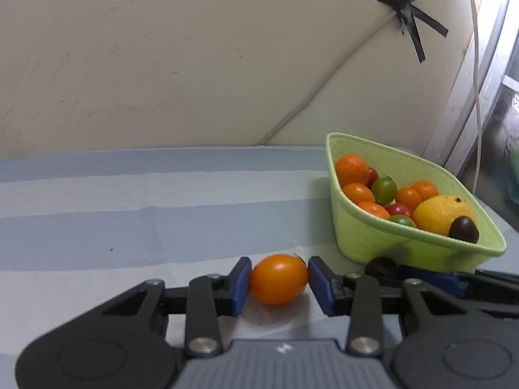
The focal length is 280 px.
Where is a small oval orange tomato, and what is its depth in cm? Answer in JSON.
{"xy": [279, 279], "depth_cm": 13.9}
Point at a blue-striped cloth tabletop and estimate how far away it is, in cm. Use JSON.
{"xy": [129, 226], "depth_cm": 17.9}
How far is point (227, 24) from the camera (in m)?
0.25
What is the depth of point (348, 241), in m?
0.20
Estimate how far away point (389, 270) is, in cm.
18.2
